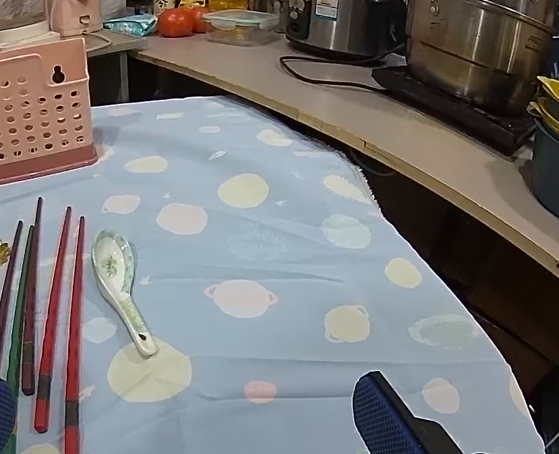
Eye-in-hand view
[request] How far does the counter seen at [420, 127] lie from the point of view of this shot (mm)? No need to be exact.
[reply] Approximately 607 mm
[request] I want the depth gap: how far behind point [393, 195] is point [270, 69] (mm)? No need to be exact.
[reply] Approximately 179 mm
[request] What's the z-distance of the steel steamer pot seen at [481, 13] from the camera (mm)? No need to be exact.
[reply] Approximately 527 mm
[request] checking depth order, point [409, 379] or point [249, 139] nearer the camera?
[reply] Point [409, 379]
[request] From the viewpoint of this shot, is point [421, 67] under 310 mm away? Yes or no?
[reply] No
